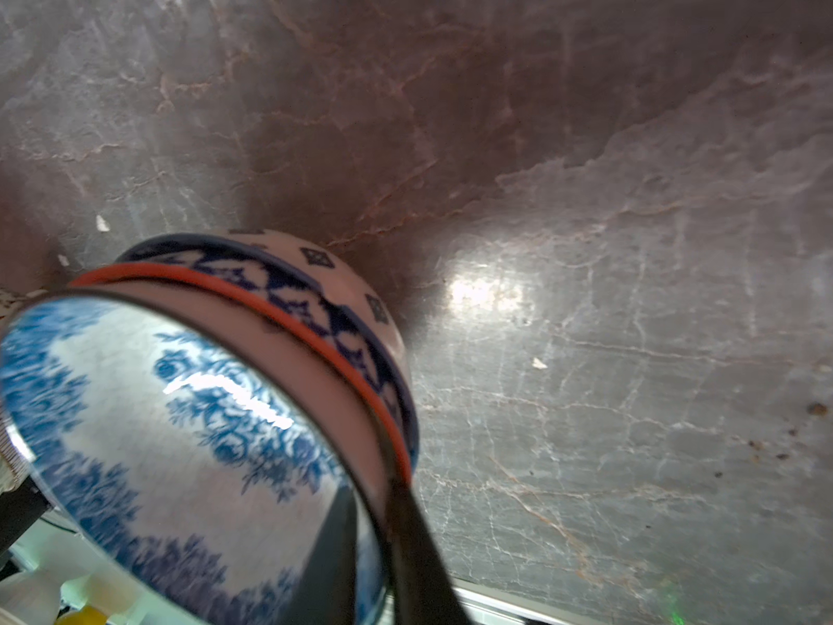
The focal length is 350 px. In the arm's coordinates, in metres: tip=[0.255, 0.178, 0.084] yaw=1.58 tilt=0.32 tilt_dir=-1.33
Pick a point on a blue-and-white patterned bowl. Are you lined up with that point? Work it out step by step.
Blue-and-white patterned bowl: at (175, 452)
Spot straight below the gripper: (423, 341)
Offset right in the image ≈ -0.083 m
Offset up in the image ≈ -0.024 m
Image right, in the arm's axes = (cos(yaw), sin(yaw)) = (cos(1.58), sin(1.58)) = (-0.009, 1.000)
Image up, in the arm's axes = (-sin(yaw), cos(yaw)) = (-1.000, -0.009)
Move = offset right · image right + offset up · image up = -0.083 · (-0.009, 1.000) + (-0.024) · (-1.000, -0.009) = (0.025, -0.083) m
Target = tip + move = (0.255, 0.178) + (0.025, -0.083) = (0.280, 0.095) m
Distance to move = √(0.025² + (-0.083)²) = 0.087 m
Lined up (within 0.02 m)? 0.087 ≥ 0.02, so no
